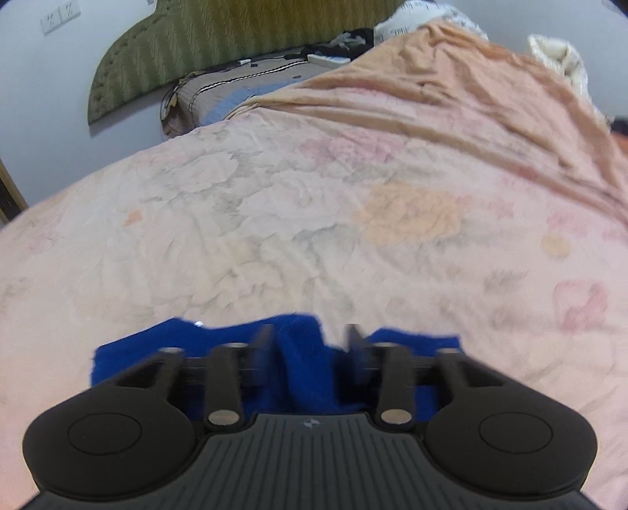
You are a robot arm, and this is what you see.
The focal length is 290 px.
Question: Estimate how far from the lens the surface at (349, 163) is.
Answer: 31.5 cm

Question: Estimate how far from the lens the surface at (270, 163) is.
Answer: 33.3 cm

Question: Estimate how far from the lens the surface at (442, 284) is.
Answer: 20.4 cm

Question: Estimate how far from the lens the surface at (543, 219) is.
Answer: 23.3 cm

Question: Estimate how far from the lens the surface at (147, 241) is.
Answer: 26.9 cm

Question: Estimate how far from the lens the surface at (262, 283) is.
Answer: 22.2 cm

